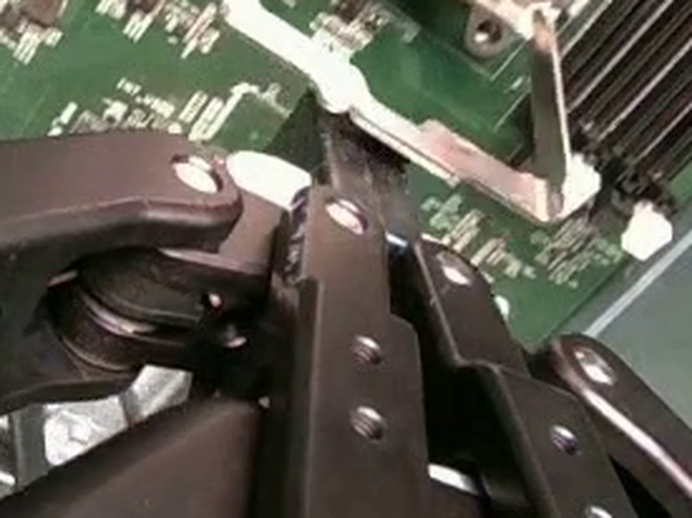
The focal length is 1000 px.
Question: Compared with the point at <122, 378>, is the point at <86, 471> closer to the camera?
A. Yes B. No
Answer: A

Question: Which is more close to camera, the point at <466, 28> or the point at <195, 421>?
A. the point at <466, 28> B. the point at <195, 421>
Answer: B

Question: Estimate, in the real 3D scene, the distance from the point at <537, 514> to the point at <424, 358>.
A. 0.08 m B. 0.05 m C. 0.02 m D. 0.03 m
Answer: D

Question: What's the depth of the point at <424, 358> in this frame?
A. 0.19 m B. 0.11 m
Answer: B

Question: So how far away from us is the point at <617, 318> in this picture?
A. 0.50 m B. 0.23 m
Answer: B

